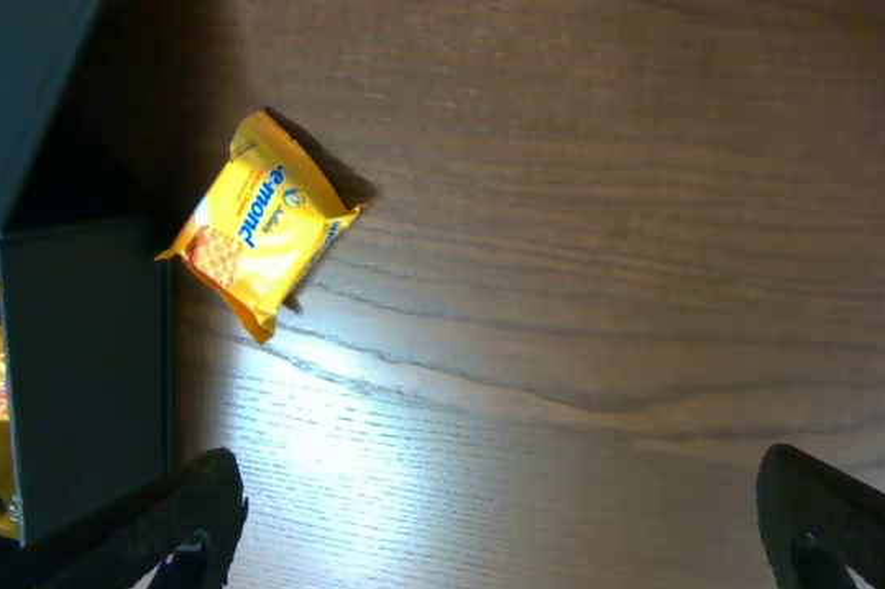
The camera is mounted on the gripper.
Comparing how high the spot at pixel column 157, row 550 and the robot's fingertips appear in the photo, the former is lower.
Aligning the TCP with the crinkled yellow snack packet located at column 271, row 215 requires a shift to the left.
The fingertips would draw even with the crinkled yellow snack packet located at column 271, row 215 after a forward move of 0.139 meters.
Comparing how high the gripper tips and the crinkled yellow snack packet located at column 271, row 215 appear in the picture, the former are lower.
